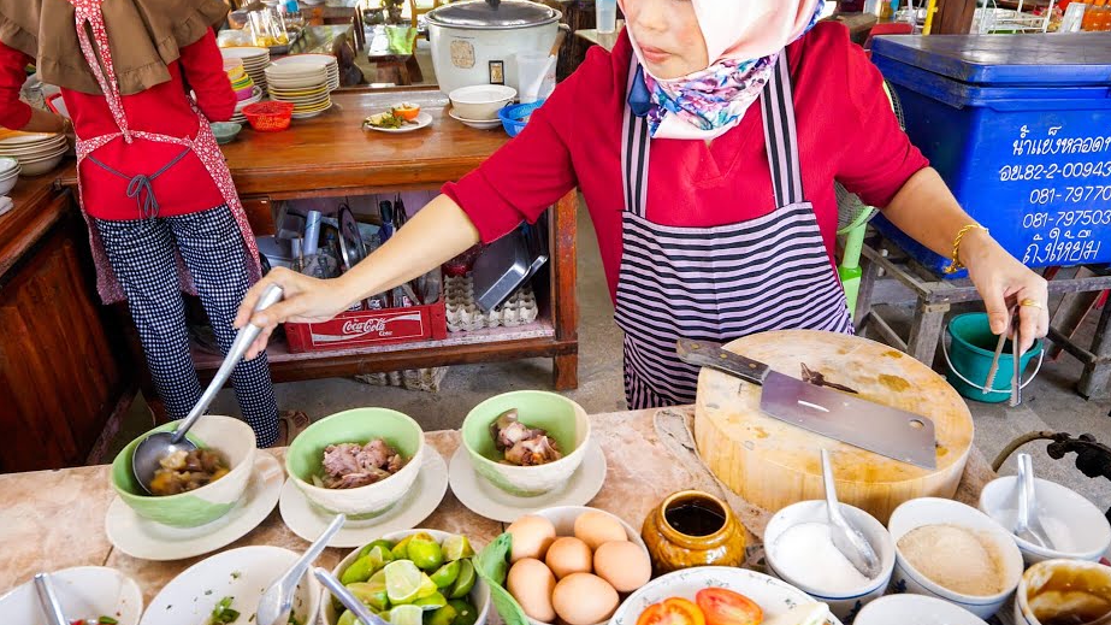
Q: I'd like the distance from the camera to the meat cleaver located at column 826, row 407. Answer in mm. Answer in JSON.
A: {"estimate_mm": 956}
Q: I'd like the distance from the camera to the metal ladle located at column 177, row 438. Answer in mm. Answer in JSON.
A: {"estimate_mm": 967}
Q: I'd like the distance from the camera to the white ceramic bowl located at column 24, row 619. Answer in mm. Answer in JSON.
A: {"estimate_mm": 784}
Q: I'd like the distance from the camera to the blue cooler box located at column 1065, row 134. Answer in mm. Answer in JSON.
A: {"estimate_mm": 1805}
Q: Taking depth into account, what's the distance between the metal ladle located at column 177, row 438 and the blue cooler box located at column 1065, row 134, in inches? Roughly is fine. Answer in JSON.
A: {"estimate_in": 69}
